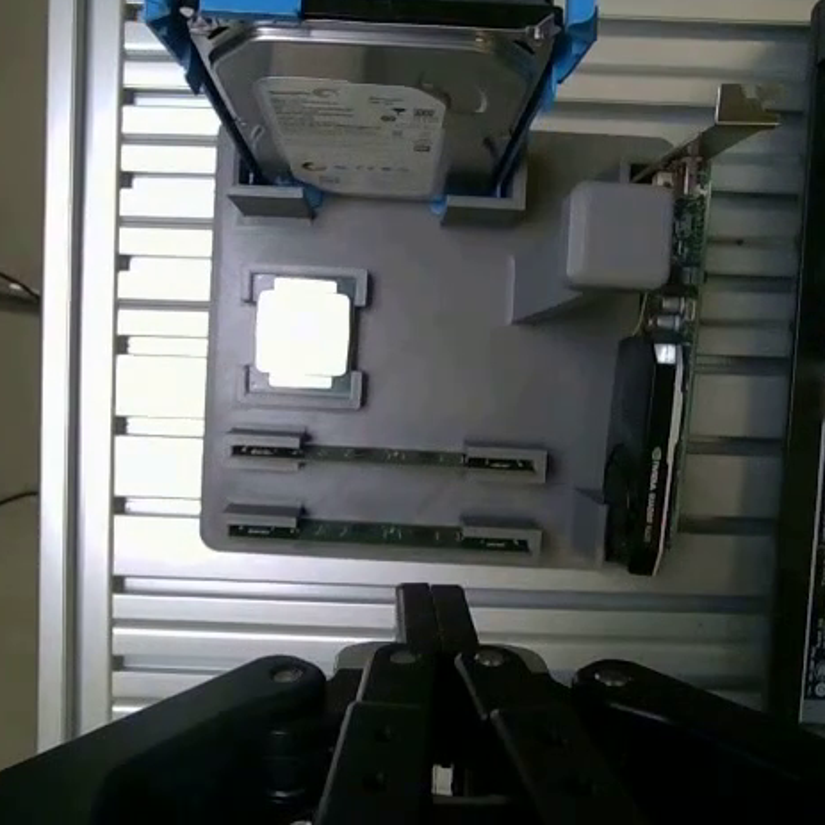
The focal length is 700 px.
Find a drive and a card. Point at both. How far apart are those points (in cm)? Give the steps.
Drive: pixel (366, 95), depth: about 21.9 cm
Card: pixel (651, 449), depth: about 26.4 cm
Offset in the image plane: about 15.6 cm
Depth offset = 26.4 - 21.9 = 4.5 cm
Total distance = sqrt(offset in the image plane^2 + depth offset^2) = sqrt(15.6^2 + 4.5^2) = 16.2 cm
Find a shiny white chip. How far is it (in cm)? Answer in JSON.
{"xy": [300, 334], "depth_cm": 32.2}
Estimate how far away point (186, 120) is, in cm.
34.1
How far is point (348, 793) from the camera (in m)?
0.07
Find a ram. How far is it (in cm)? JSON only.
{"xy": [382, 533], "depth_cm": 33.8}
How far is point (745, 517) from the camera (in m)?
0.34
